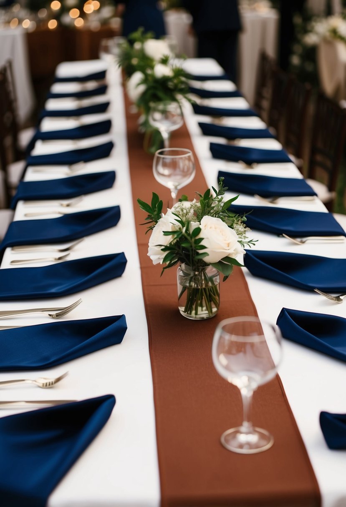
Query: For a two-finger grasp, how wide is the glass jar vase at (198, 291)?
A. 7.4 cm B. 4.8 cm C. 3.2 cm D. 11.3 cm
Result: A
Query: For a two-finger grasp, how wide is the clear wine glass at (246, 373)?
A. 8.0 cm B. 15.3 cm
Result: A
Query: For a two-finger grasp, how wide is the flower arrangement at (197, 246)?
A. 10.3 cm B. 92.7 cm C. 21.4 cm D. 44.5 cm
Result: C
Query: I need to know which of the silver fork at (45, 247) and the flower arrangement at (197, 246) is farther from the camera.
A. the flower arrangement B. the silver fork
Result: B
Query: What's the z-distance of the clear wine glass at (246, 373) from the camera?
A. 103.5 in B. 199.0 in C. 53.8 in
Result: C
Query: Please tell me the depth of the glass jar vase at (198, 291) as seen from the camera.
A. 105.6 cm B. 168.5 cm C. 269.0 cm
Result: B
